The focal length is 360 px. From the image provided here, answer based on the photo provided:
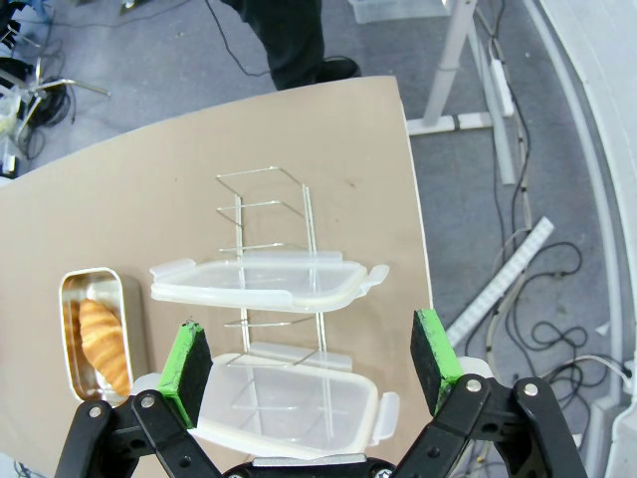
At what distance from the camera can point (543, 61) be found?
3.888 ft

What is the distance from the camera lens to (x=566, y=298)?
1.048 metres

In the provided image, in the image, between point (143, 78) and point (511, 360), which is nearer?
point (511, 360)

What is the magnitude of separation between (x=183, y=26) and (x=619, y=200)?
205.6cm

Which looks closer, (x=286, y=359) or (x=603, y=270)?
(x=286, y=359)

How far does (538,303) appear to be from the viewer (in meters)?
1.062

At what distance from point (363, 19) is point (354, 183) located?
1.196 m

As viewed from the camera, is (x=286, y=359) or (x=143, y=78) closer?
(x=286, y=359)

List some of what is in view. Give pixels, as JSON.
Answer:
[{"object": "wire rack", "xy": [265, 200]}]

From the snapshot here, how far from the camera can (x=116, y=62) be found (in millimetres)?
1432

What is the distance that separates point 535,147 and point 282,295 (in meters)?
1.260

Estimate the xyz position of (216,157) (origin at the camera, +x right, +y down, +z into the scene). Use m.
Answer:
(-0.145, -0.119, 0.471)

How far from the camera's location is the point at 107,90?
4.607 ft

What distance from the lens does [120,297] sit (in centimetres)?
42.1

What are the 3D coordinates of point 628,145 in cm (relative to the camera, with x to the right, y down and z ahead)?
(117.4, -38.0, 98.7)

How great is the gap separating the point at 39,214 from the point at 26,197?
0.238 ft

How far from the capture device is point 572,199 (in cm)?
109.3

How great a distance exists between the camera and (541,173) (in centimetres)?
112.2
